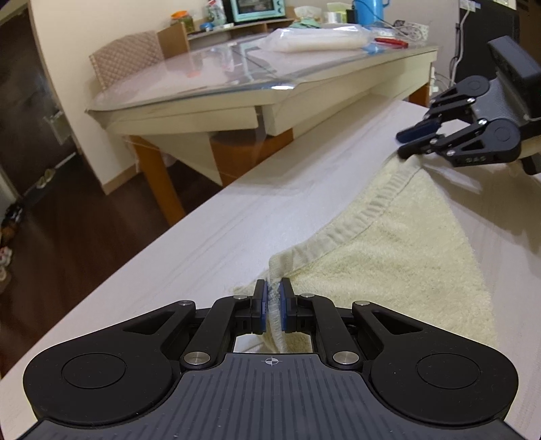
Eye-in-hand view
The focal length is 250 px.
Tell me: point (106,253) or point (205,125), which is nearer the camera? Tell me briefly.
I'd say point (205,125).
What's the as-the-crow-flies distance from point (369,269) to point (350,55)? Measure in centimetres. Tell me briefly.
35.4 centimetres or so.
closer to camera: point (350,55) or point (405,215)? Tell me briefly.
point (405,215)
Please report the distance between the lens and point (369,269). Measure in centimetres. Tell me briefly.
It's roughly 17.1 centimetres from the lens.
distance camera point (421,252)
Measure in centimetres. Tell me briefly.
Estimated at 17.3 centimetres.
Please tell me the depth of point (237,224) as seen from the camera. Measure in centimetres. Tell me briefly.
Looks like 23.2 centimetres.
